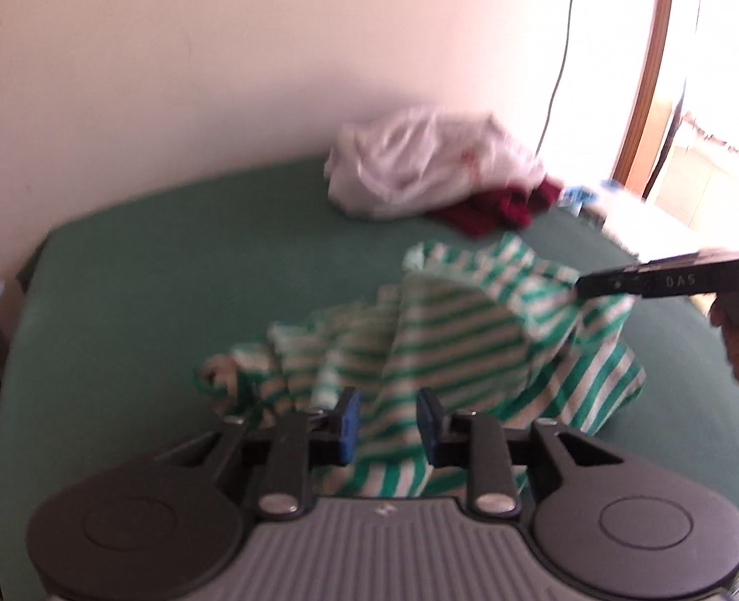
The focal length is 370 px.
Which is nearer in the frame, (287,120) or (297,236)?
(297,236)

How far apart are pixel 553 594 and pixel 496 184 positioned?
1.454 feet

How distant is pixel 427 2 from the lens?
472 millimetres

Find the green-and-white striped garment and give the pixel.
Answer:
[452,333]

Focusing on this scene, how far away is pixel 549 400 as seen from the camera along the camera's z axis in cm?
18.3

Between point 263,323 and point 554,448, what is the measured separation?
23.9 cm

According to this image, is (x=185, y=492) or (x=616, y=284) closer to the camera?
(x=185, y=492)

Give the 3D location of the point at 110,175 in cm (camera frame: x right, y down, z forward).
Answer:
(-36.8, -17.7, 40.7)

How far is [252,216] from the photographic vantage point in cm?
39.4

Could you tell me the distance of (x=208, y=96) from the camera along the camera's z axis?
42.4 centimetres

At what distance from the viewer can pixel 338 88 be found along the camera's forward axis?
519mm

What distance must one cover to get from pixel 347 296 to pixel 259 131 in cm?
35.0

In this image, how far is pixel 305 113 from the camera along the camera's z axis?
522mm

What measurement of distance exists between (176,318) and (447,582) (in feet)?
0.93

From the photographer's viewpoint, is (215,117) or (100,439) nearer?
(100,439)

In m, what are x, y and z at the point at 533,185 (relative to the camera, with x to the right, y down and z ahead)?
(0.220, -0.157, 0.447)

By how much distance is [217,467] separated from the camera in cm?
6.7

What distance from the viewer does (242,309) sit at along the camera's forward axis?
28.5 cm
